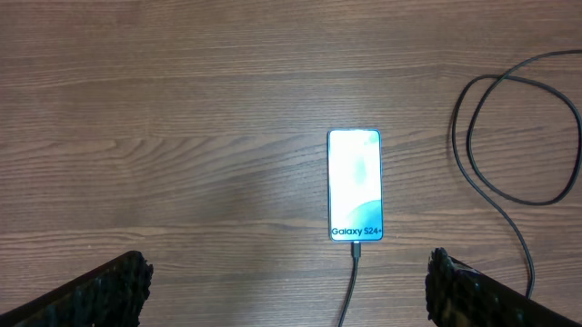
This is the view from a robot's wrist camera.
Operator: Please, the length of the phone at [355, 144]?
Robot: 155 millimeters
